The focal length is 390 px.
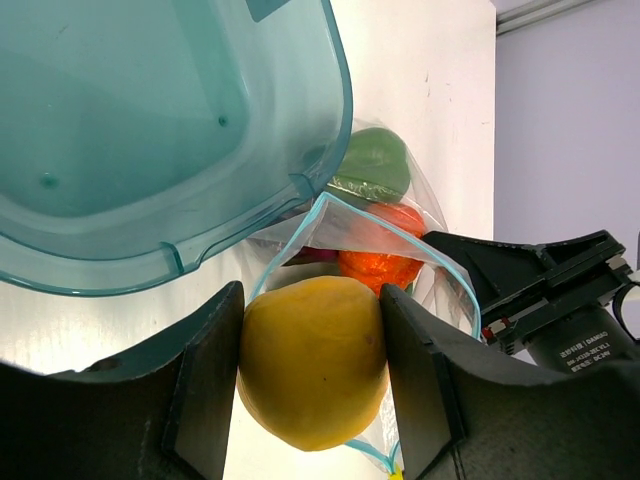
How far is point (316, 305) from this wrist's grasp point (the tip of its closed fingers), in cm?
2.4

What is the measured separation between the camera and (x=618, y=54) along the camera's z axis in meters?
0.61

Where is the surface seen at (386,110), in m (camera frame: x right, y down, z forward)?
(0.075, -0.155, 0.452)

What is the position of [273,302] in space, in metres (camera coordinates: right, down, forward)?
(-0.016, 0.019, 0.129)

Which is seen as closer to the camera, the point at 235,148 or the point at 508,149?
the point at 235,148

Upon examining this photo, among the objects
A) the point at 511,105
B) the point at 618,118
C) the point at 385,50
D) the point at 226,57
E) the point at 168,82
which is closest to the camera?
the point at 168,82

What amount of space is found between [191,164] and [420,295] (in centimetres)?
21.3

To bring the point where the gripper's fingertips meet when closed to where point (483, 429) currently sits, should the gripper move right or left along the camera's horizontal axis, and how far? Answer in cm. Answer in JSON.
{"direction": "right", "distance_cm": 2.7}

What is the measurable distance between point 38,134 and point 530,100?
755mm

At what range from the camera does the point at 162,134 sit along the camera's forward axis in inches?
10.64

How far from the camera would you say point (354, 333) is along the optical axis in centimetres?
12.2

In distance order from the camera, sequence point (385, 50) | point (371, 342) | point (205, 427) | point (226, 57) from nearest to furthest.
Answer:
point (205, 427)
point (371, 342)
point (226, 57)
point (385, 50)

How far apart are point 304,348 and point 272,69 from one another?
249mm

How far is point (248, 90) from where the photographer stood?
1.044 feet

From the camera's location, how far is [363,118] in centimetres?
42.2

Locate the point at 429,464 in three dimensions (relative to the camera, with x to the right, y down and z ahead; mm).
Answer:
(24, 49, 86)

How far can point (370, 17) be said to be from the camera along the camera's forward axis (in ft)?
1.41

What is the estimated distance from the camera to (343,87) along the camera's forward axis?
0.28m

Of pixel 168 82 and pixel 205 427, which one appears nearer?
pixel 205 427

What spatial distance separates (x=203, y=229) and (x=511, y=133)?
27.42 inches

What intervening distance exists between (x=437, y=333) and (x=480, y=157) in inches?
23.91

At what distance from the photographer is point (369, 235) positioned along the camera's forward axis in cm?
23.6

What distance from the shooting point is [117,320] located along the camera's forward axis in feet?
0.82

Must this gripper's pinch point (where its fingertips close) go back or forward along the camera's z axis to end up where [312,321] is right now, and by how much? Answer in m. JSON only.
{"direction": "back", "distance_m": 0.028}

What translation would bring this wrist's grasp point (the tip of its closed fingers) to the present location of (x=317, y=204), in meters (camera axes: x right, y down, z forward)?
(0.000, -0.041, 0.064)

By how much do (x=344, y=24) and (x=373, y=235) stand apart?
0.906 feet

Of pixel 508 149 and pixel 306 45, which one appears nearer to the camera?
pixel 306 45
